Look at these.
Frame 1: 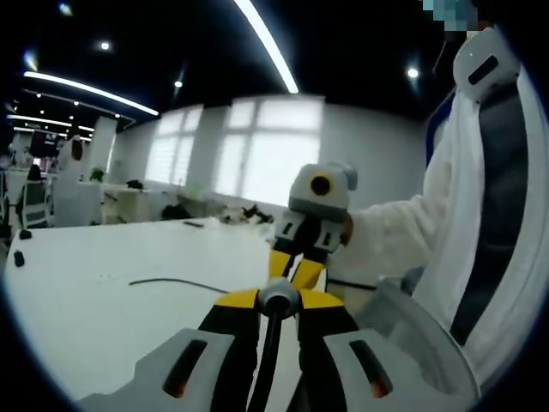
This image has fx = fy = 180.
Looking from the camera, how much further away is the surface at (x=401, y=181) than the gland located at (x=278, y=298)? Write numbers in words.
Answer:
one hundred ninety-five centimetres
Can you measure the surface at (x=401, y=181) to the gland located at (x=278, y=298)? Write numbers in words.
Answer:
two hundred sixty-two centimetres
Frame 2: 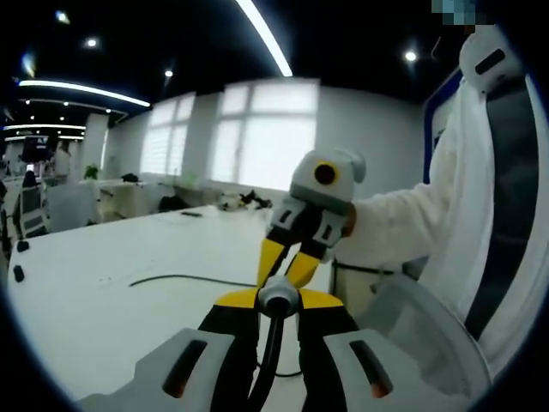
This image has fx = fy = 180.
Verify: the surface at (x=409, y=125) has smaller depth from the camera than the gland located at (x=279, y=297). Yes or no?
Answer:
no
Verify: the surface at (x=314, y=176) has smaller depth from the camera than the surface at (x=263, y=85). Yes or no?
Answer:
yes
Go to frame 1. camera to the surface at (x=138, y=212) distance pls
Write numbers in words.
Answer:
two hundred fifty-eight centimetres
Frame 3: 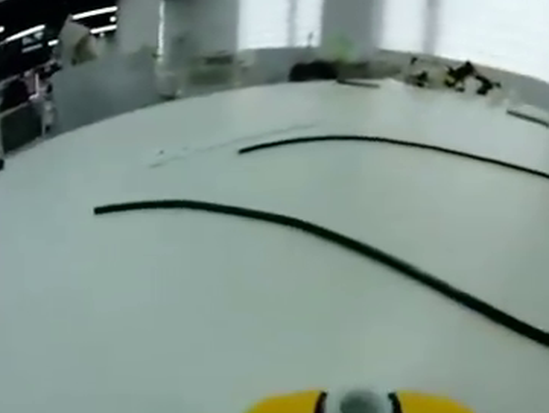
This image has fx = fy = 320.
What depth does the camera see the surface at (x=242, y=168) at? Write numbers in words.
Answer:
thirty-six centimetres
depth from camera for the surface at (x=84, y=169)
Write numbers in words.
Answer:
forty-two centimetres
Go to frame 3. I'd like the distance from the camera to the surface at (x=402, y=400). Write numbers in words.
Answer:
eight centimetres
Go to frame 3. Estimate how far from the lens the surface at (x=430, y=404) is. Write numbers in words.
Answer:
eight centimetres
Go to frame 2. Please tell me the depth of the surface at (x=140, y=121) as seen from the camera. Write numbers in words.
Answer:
three hundred eighteen centimetres
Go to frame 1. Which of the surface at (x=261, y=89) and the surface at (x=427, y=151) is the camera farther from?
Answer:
the surface at (x=261, y=89)
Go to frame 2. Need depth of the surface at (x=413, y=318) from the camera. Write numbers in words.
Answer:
sixteen centimetres
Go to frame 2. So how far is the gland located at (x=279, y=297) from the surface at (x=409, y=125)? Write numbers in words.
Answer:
two hundred eighty-five centimetres
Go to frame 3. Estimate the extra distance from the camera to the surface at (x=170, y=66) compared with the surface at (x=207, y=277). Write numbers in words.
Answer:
five hundred twenty-five centimetres
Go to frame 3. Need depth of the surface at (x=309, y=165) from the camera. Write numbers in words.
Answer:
thirty-five centimetres
